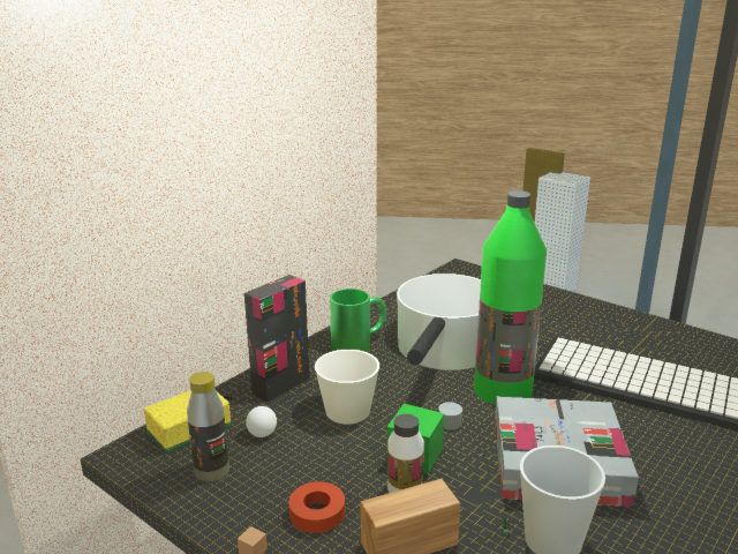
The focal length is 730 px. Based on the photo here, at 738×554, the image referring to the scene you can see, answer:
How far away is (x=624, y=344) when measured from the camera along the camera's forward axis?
123.9cm

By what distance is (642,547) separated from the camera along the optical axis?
0.815 meters

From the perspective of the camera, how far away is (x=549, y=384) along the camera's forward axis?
1124mm

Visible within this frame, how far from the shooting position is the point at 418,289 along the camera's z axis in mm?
1272

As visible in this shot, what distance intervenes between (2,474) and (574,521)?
6.769 feet

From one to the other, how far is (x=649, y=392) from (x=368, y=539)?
51.2 centimetres

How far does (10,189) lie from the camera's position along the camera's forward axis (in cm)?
103.4

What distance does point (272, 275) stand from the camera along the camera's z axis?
1.497 metres

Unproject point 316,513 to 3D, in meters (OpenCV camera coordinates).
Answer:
(-0.061, 0.272, 0.840)

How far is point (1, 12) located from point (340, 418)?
2.333 ft

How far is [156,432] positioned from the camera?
0.982 m

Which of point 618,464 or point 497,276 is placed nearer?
point 618,464

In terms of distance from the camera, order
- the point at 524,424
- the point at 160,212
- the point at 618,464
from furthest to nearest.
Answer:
the point at 160,212 > the point at 524,424 > the point at 618,464

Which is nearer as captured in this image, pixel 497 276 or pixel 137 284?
pixel 497 276

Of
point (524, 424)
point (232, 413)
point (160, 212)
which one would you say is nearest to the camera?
point (524, 424)

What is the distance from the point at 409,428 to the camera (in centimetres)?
85.5

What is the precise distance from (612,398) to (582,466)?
11.90 inches

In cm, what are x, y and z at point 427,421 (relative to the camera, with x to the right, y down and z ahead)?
(7.5, 18.7, 93.9)

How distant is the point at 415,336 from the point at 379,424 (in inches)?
7.27

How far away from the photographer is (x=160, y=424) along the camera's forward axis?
965 mm

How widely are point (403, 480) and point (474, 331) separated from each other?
0.334 meters

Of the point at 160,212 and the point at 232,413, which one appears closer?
the point at 232,413

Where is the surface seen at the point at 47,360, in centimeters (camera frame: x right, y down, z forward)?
(-50.7, 13.2, 114.8)
